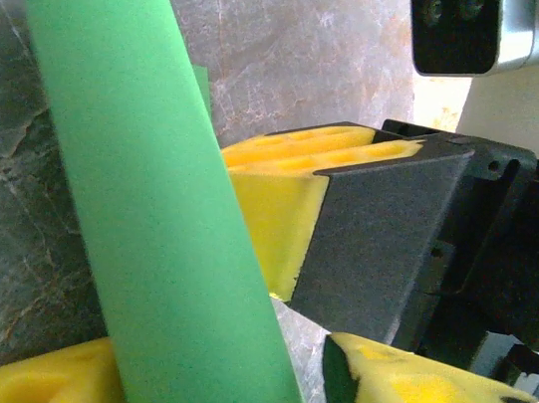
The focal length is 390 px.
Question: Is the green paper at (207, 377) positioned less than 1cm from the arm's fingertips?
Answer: No.

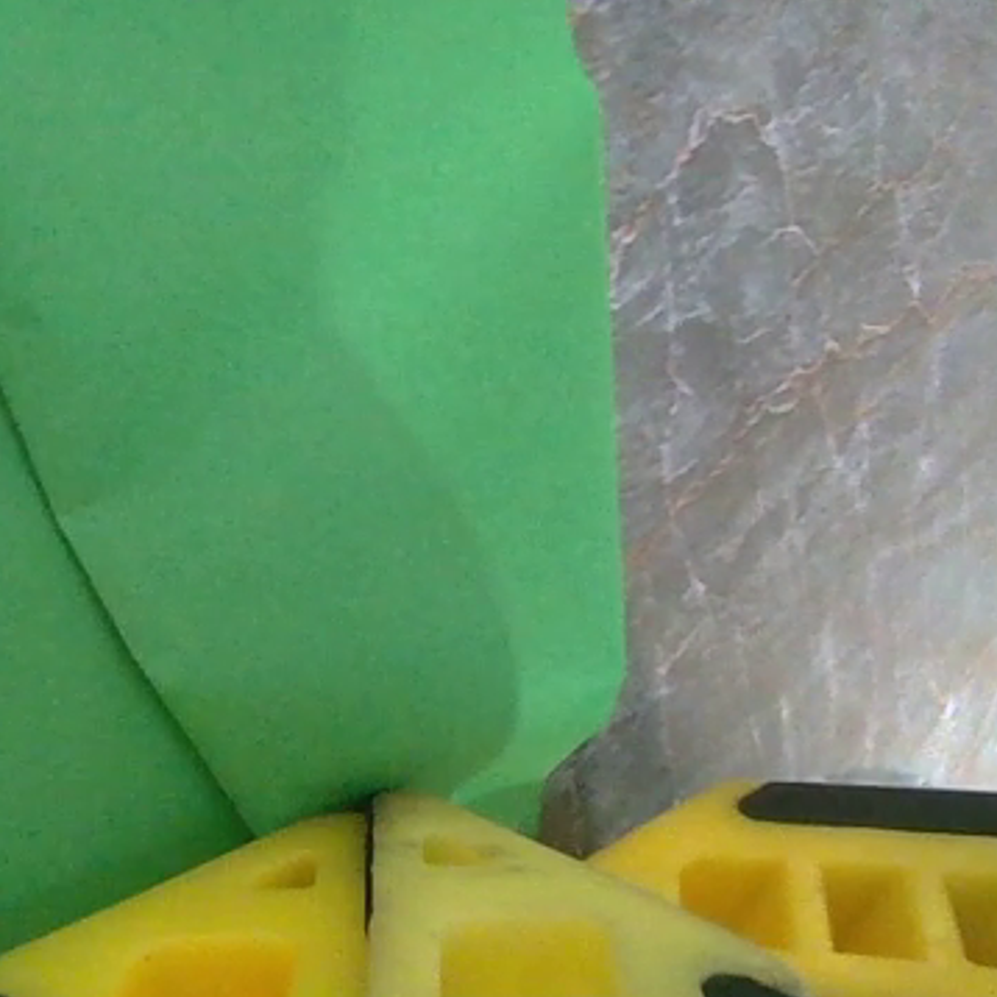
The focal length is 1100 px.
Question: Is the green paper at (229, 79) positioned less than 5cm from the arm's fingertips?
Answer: No.

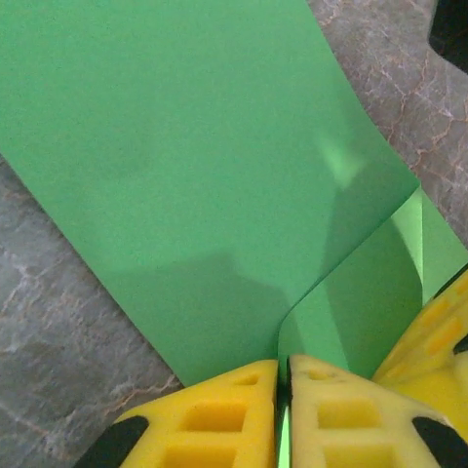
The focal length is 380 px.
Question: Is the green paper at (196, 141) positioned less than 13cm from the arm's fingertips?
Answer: Yes.

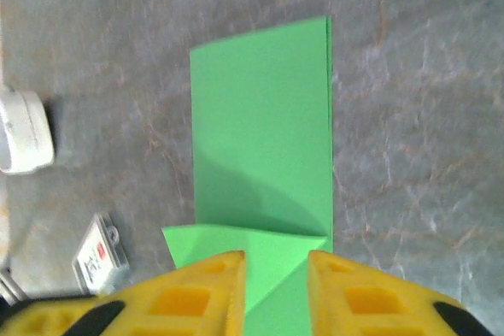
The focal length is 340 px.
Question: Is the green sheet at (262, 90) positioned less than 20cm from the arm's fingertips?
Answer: Yes.

